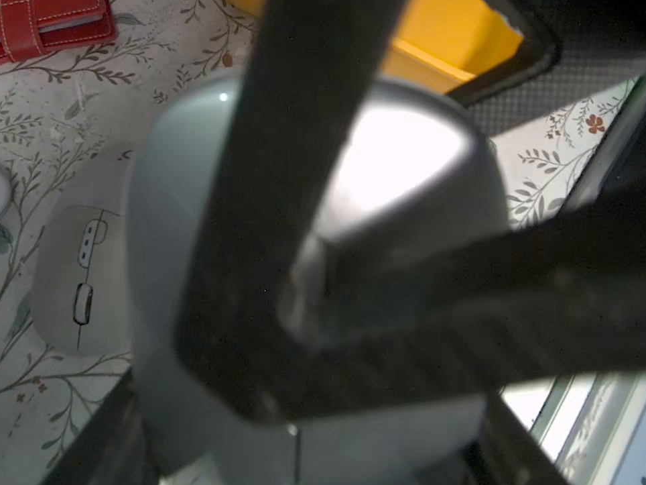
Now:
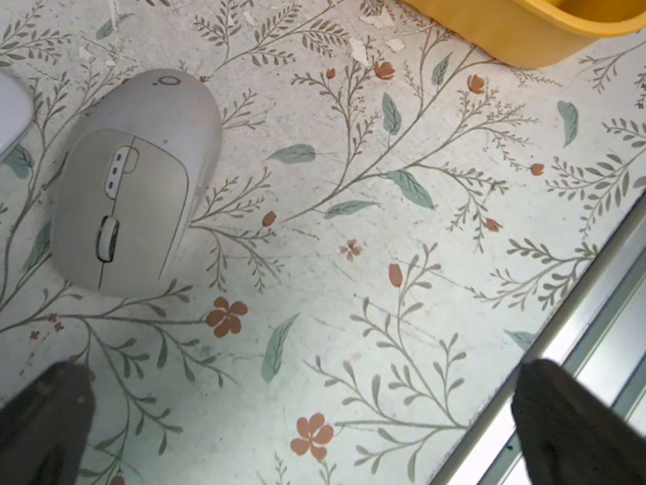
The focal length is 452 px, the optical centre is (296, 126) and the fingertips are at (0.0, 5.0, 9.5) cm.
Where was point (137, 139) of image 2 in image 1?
[105, 212]
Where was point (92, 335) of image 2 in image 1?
[74, 392]
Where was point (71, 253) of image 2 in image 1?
[51, 319]
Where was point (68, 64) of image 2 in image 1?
[40, 145]
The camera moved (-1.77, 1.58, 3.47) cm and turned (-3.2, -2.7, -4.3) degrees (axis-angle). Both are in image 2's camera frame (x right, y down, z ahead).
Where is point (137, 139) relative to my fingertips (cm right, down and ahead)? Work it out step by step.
Match in image 1: (105, 212)
Lens distortion: small, but non-square pixels can throw off triangulation
Depth by eye: about 19.9 cm
Right of the camera = (x - centre x) * depth / focal length = (137 - 296) * 19.9 / 452 = -7.0 cm
Down from the camera = (y - centre y) * depth / focal length = (139 - 126) * 19.9 / 452 = 0.6 cm
Offset = (right, down, depth) - fingertips = (-7.0, 0.6, 19.9) - (0.0, 5.0, 9.5) = (-7.0, -4.4, 10.4) cm
Is that point where the fingertips would close? no
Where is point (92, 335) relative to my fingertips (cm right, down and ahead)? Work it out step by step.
Match in image 1: (74, 392)
Lens distortion: small
Without the rotation = (74, 392) rotated by (3.2, 2.7, 4.3) degrees = (89, 338)
Disparity in x = 89 - 92 = -3 px, too small to triangulate
Depth by eye: about 20.8 cm
Right of the camera: about -9.4 cm
Down from the camera: about 9.0 cm
Offset = (right, down, depth) - fingertips = (-9.4, 9.0, 20.8) - (0.0, 5.0, 9.5) = (-9.4, 4.0, 11.3) cm
Is that point where the fingertips would close? no
